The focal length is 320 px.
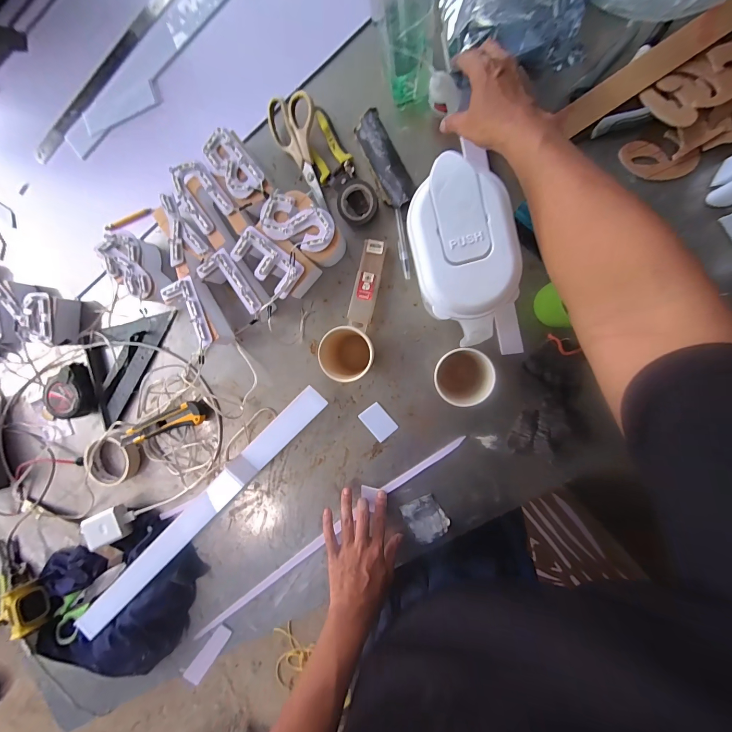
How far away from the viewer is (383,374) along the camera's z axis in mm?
509

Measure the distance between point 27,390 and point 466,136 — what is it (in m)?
0.872

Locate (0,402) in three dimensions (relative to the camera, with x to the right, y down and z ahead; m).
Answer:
(-0.719, 0.072, 0.631)

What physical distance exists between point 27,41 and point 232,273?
56.3 cm

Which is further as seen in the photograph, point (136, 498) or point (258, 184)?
point (136, 498)

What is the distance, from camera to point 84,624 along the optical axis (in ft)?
1.937

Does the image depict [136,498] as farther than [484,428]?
Yes

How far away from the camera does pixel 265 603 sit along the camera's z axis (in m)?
0.570

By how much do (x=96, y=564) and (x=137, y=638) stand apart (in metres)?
0.149

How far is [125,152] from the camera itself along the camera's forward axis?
56.0cm

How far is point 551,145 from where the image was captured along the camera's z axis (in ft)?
0.977

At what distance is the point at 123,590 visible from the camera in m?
0.570

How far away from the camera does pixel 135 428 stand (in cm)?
55.0

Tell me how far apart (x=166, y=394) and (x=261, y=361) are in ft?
0.587

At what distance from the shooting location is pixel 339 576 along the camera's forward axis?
0.450m

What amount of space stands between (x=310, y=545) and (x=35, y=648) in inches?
23.14

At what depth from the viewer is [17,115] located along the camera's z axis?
55.8 cm

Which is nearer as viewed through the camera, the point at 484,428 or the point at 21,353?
the point at 484,428

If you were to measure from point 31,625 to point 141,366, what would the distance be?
53.6 cm

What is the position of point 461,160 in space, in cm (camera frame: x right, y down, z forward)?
(8.7, -18.7, 29.2)

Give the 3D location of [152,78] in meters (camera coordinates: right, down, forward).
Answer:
(-0.344, -0.462, 0.516)
